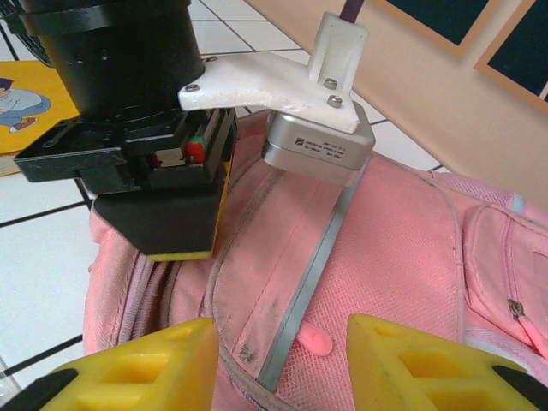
The sideways correction needed to align the end effector with the zip slider at (516, 307) is 0.163 m to the right.
From where the picture was taken, the bag at (438, 254) is about 0.240 m away.
The lateral offset of the bag at (438, 254) from the gripper fingertips is 0.115 m to the right.
The fingertips would draw even with the zip slider at (516, 307) after a forward move of 0.107 m.
